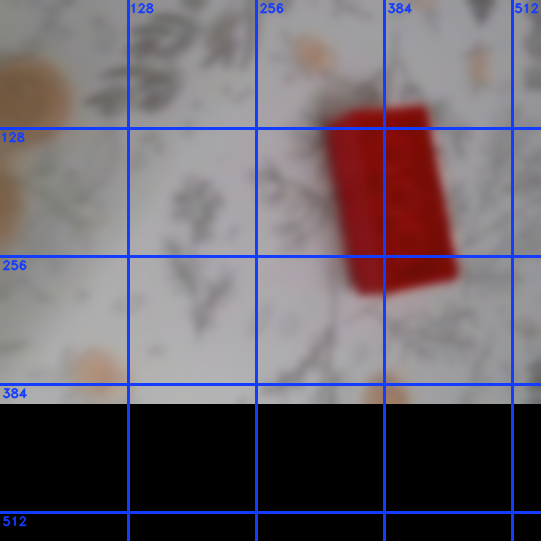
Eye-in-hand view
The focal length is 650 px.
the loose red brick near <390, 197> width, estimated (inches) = 1.5
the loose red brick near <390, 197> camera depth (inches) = 8.9
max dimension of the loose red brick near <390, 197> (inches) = 2.5
